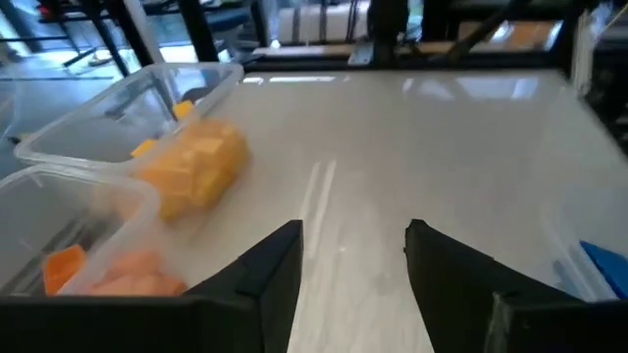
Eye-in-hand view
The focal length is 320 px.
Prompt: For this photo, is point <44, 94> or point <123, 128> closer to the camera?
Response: point <123, 128>

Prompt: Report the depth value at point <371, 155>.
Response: ~0.519 meters

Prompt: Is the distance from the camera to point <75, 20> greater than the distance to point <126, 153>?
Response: yes

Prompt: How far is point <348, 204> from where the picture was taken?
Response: ~0.446 meters

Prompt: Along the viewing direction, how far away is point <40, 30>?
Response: ~3.317 meters

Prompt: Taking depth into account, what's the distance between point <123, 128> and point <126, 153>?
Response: ~0.037 meters

